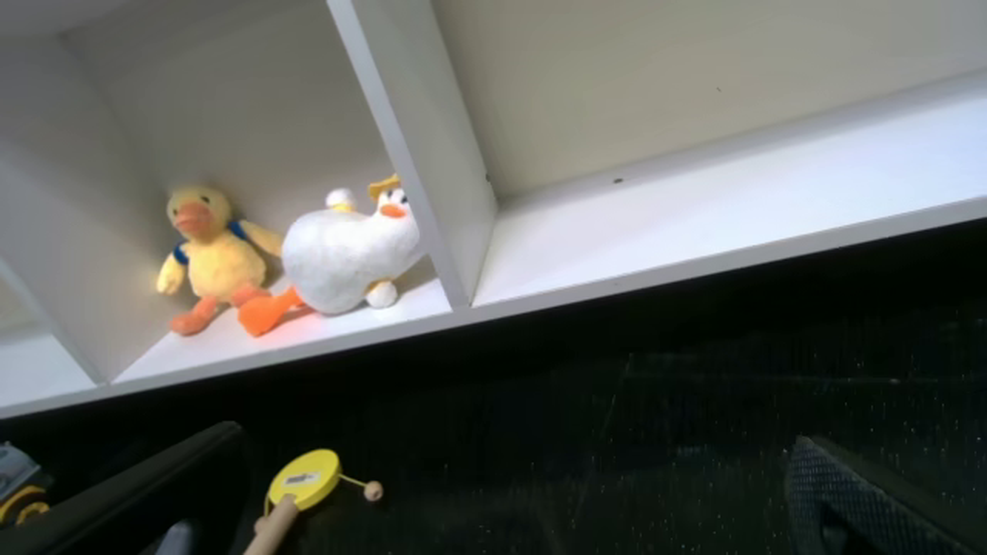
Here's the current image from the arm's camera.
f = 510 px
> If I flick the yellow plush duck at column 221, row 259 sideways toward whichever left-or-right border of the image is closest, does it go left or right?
left
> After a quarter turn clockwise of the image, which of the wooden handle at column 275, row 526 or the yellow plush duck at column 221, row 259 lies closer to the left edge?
the wooden handle
